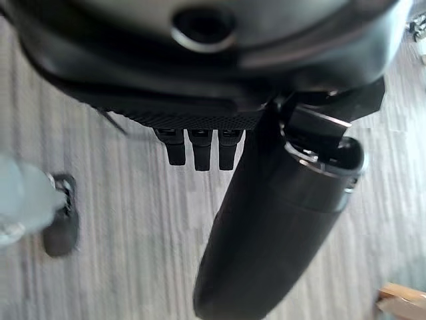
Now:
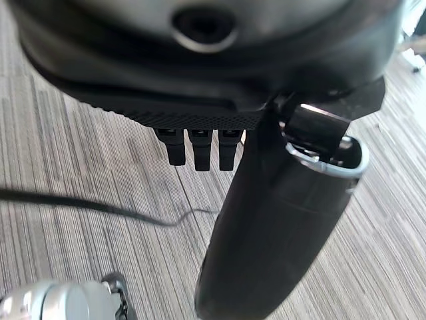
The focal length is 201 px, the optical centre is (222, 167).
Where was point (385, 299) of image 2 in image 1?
hidden
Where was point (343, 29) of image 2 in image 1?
on the gripper
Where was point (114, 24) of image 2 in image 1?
on the gripper
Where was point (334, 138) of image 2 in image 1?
on the gripper
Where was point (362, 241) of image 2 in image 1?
hidden
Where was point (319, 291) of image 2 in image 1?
hidden
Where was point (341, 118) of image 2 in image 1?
on the gripper
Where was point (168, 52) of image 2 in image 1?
on the gripper
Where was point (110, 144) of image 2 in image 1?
hidden
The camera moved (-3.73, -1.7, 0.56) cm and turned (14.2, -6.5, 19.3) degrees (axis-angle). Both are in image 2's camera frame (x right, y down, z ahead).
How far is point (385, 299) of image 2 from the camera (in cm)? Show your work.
In image 1: hidden, so can't triangulate
Depth by eye ≈ 69.4 cm
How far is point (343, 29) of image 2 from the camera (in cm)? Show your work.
In image 1: it moves with the camera, so can't triangulate
Depth by eye ≈ 4.3 cm
